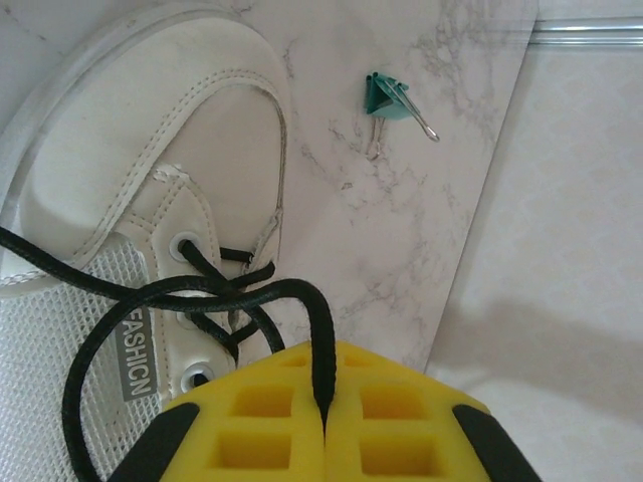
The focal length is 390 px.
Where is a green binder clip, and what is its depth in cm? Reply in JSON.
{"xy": [387, 99], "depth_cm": 26.4}
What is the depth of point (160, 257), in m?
0.11
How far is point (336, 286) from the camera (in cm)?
30.9
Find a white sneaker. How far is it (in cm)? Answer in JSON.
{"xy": [148, 148], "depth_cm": 10.2}
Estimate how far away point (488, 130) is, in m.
0.57
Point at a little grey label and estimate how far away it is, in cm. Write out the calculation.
Location: (135, 345)
Edges: (131, 313), (140, 397)
Apparent size = √((140 − 131)² + (397 − 313)²) = 84 px
Real size ≈ 2.3 cm
Distance = focal length × real size ÷ apparent size = 390 × 2.3 ÷ 84 = 10.7 cm
